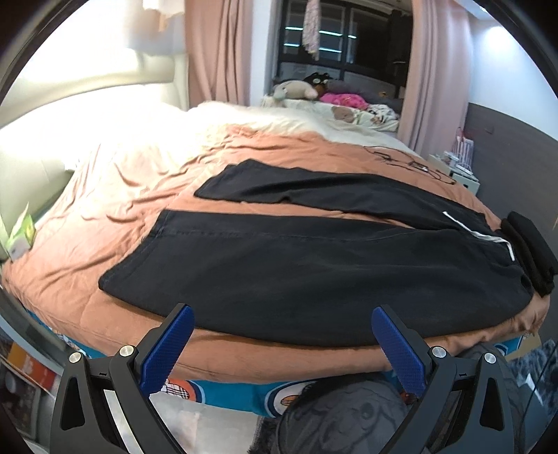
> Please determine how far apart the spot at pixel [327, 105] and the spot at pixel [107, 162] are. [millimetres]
About 1578 millimetres
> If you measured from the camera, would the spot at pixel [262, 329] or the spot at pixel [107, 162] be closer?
The spot at pixel [262, 329]
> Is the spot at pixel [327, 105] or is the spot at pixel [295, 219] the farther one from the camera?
The spot at pixel [327, 105]
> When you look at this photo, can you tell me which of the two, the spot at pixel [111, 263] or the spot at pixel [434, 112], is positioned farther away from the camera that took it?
The spot at pixel [434, 112]
